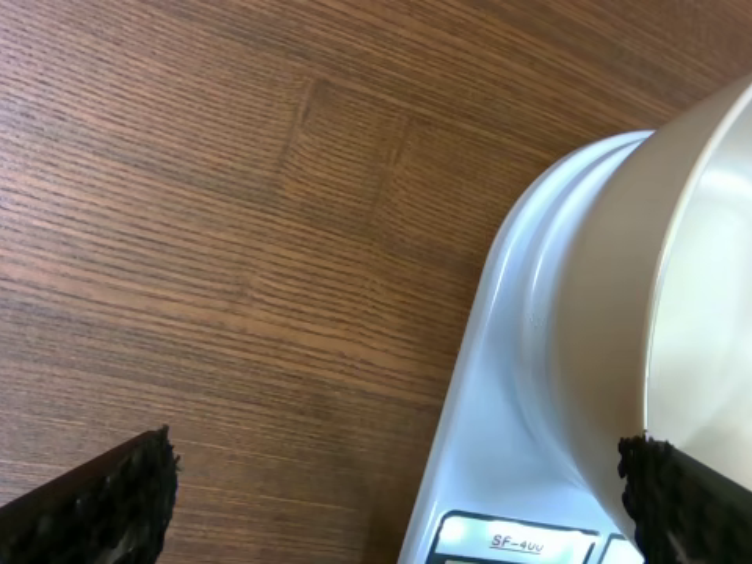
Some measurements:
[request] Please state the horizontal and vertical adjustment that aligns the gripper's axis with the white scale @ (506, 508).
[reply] It's 3.5 cm to the right and 8.1 cm down.
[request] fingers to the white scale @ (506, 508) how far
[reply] That's about 10.6 cm.
